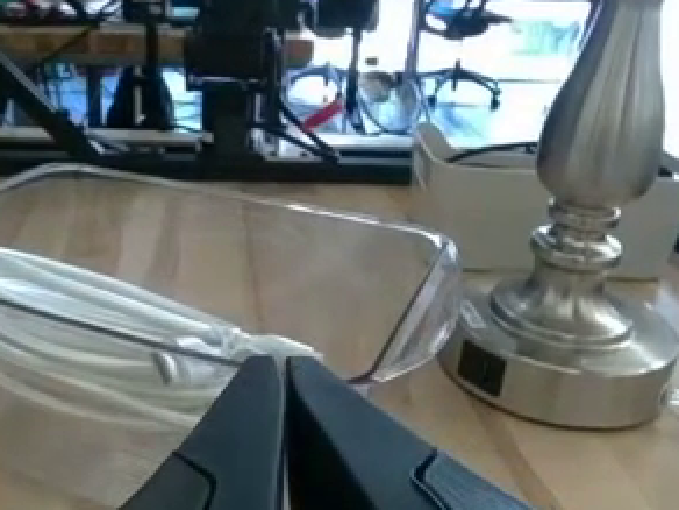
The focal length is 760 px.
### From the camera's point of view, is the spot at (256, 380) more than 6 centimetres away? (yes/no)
yes

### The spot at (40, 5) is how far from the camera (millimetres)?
1800 millimetres

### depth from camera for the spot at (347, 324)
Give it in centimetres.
48.7 centimetres

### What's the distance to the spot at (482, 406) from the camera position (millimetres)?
419 millimetres

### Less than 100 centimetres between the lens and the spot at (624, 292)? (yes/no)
yes

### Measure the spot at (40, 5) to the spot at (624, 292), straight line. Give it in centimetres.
166.6 centimetres

